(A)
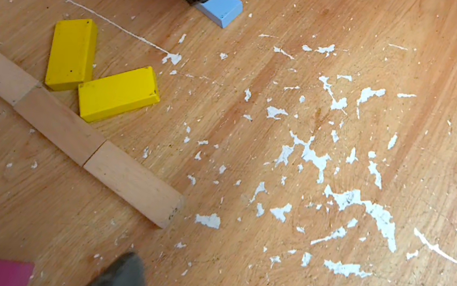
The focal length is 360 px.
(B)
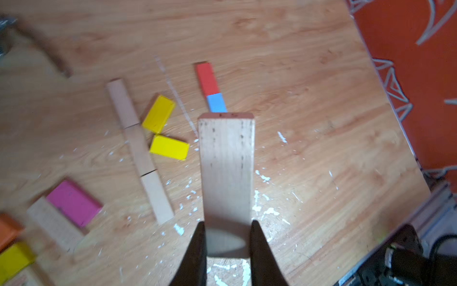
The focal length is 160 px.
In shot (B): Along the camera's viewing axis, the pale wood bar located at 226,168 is 8 centimetres out.
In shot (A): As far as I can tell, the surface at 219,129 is 33 centimetres from the camera.
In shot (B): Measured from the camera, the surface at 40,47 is 25 centimetres away.
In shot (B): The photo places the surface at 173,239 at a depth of 27 centimetres.
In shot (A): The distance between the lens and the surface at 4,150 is 34 centimetres.
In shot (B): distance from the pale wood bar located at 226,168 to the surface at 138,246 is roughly 26 centimetres
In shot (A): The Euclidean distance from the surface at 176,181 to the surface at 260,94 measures 10 centimetres.
